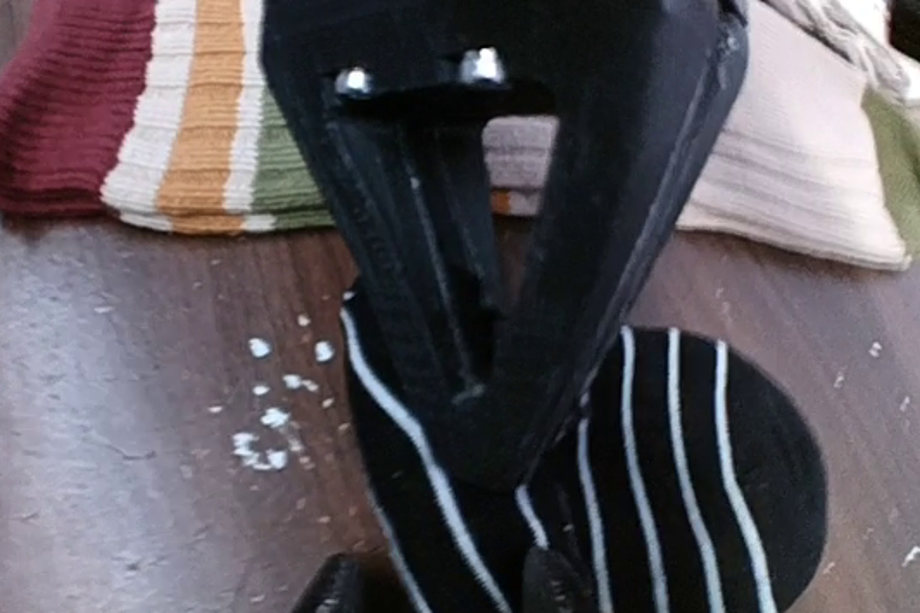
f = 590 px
Question: Taking image rows numbered from the bottom, is the row of the beige banded sock at x=151, y=97 minus the row of the white crumbs positive or negative?
Answer: Positive.

Question: Viewed upside down, would the beige banded sock at x=151, y=97 look lower in the photo than the white crumbs?
Answer: Yes.

Question: Which way should the camera turn, right or left, for the white crumbs to leave the frame before whatever is at the centre of the current view does?
Answer: Right.

